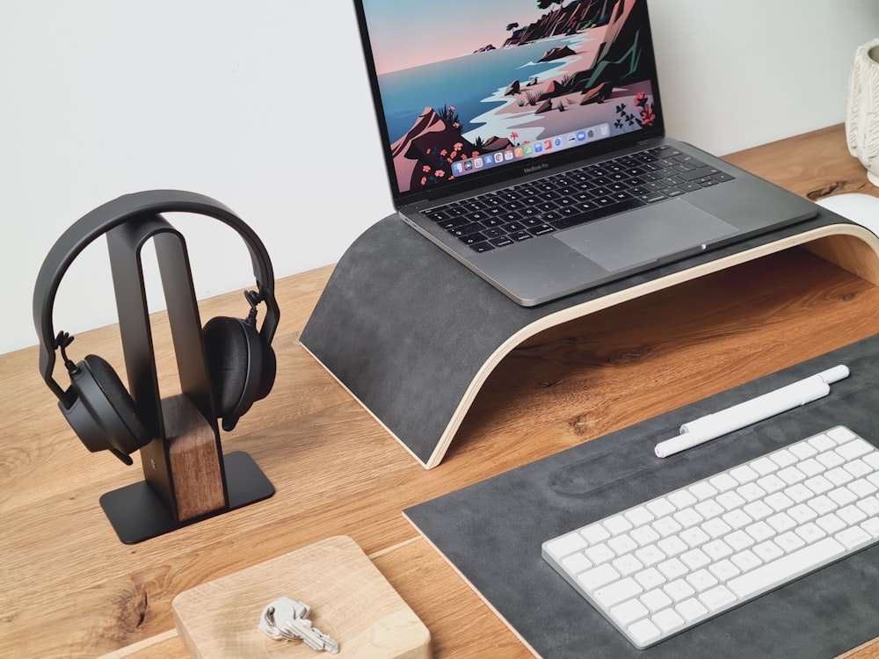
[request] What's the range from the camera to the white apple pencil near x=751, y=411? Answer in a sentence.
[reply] Measured from the camera, the white apple pencil near x=751, y=411 is 117.2 cm away.
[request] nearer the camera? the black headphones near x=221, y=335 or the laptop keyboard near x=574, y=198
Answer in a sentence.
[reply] Checking the black headphones near x=221, y=335 against the laptop keyboard near x=574, y=198, the one with less depth is the black headphones.
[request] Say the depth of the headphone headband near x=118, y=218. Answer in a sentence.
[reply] The image puts the headphone headband near x=118, y=218 at a depth of 102.3 cm.
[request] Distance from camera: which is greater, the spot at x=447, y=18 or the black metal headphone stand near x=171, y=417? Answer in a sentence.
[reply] Between the spot at x=447, y=18 and the black metal headphone stand near x=171, y=417, the object deeper in the scene is the spot at x=447, y=18.
